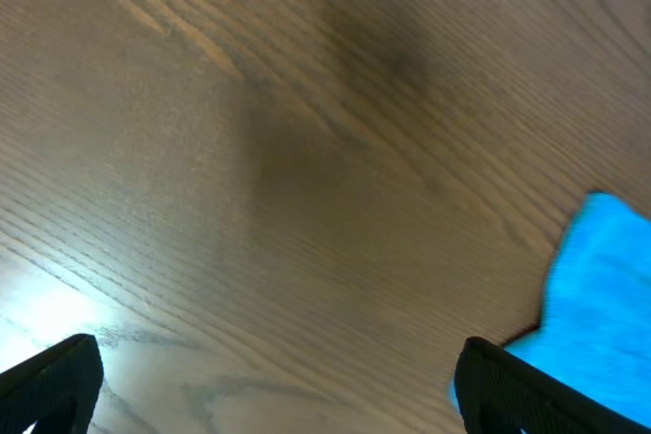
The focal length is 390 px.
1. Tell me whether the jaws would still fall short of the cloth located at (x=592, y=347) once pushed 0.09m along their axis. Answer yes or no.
Yes.
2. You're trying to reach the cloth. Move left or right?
From what I can see, right.
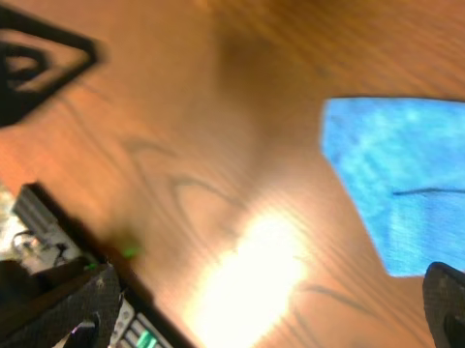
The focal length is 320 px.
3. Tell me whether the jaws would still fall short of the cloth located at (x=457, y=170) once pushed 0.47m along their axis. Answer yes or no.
No.
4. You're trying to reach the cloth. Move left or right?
From what I can see, right.
